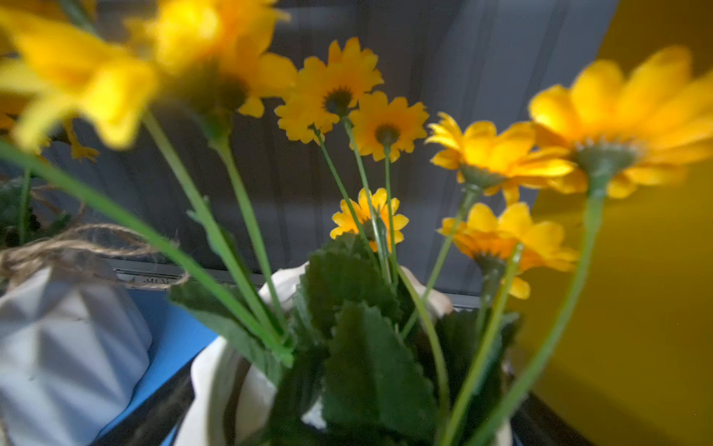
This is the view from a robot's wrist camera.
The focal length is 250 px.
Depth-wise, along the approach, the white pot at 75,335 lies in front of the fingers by 1.4 cm.
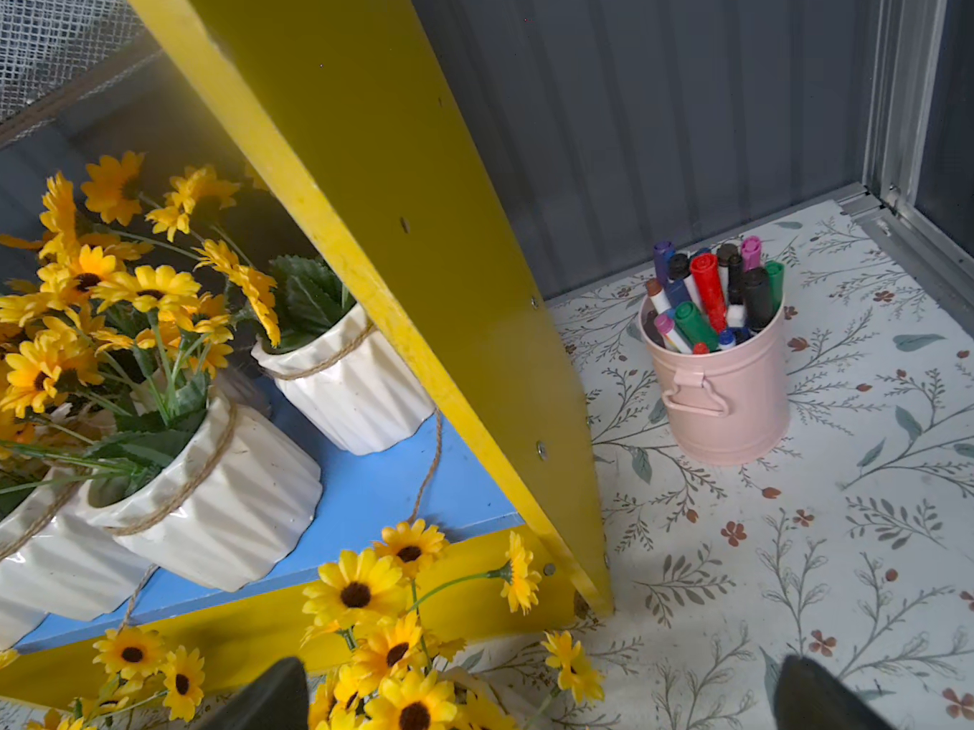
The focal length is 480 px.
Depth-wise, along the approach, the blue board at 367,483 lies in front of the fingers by 18.7 cm.
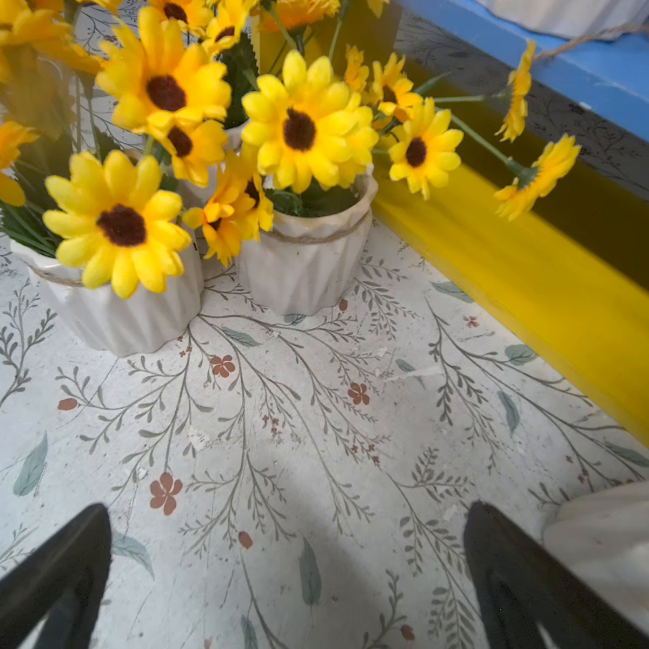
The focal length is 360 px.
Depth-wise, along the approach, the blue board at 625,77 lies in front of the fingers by 13.2 cm.
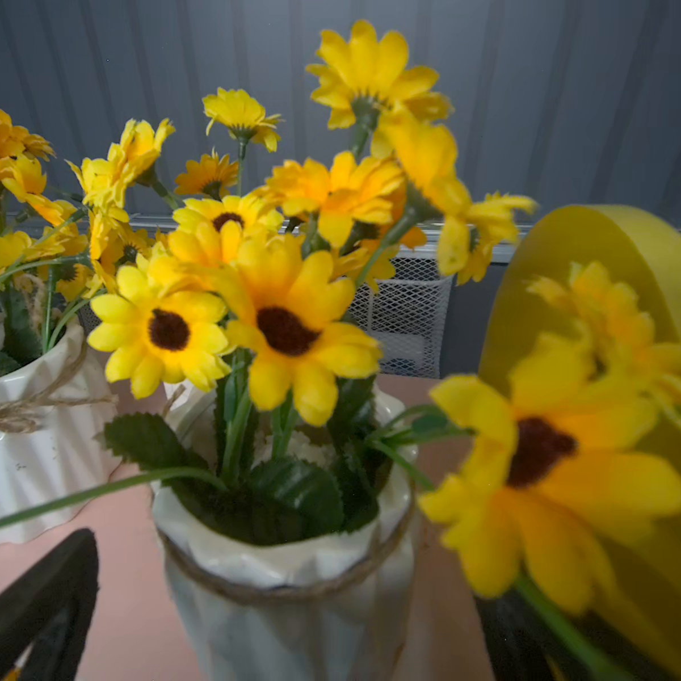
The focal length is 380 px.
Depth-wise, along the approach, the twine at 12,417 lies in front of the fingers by 7.0 cm.
